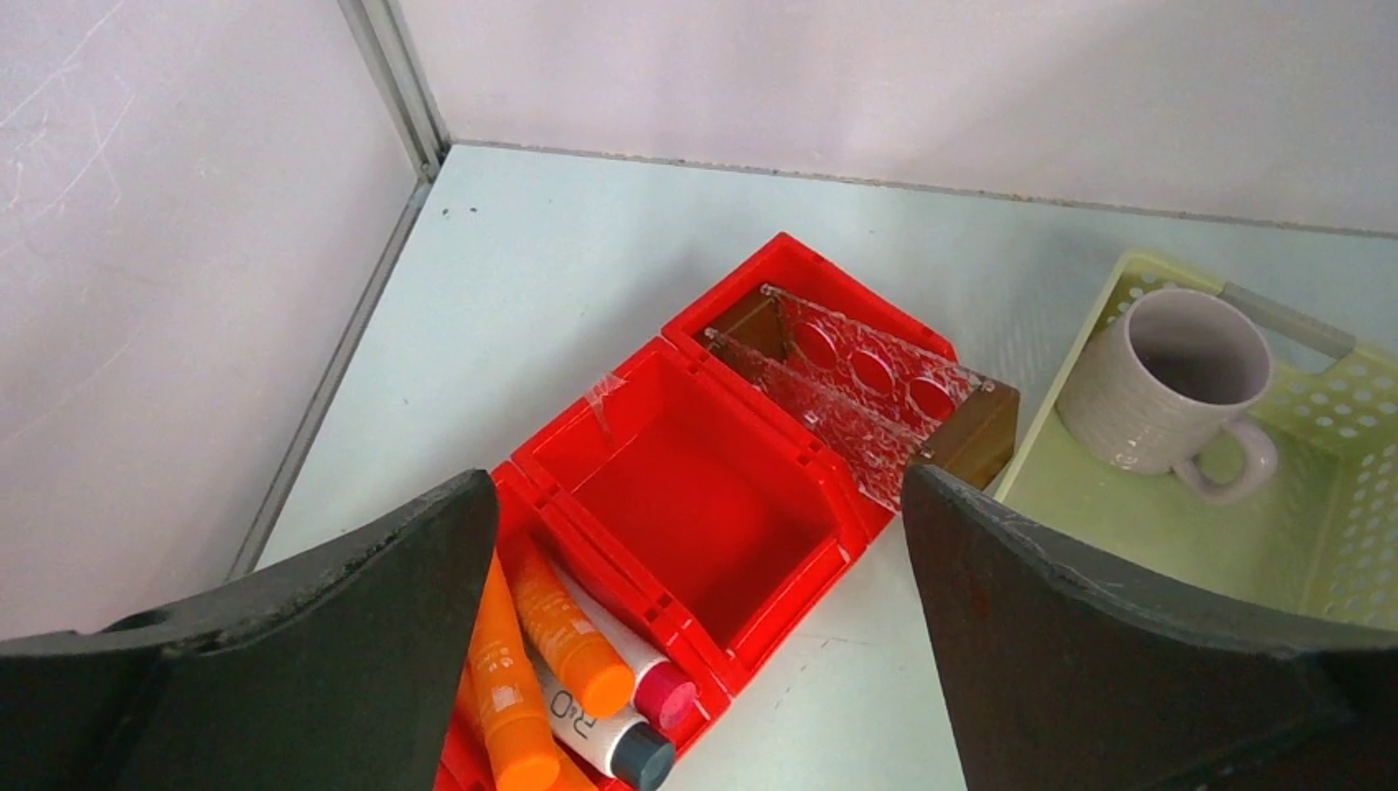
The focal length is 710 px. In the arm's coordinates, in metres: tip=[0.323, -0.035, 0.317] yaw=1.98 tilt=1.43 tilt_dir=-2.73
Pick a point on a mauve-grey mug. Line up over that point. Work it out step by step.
Mauve-grey mug: at (1143, 411)
Going straight down, the gripper lands at: (706, 696)
Gap right in the image ≈ 0.272 m
Gap up in the image ≈ 0.160 m
Image right, in the arm's axes = (cos(yaw), sin(yaw)) = (cos(1.98), sin(1.98)) = (-0.398, 0.917)
Image up, in the arm's axes = (-sin(yaw), cos(yaw)) = (-0.917, -0.398)
Move = gap right · image right + gap up · image up = 0.272 · (-0.398, 0.917) + 0.160 · (-0.917, -0.398) = (-0.255, 0.186) m
Goal = tip + move = (0.323, -0.035) + (-0.255, 0.186) = (0.068, 0.151) m
Distance to move = √((-0.255)² + 0.186²) = 0.316 m
Already lined up (within 0.02 m)? 0.316 ≥ 0.02, so no
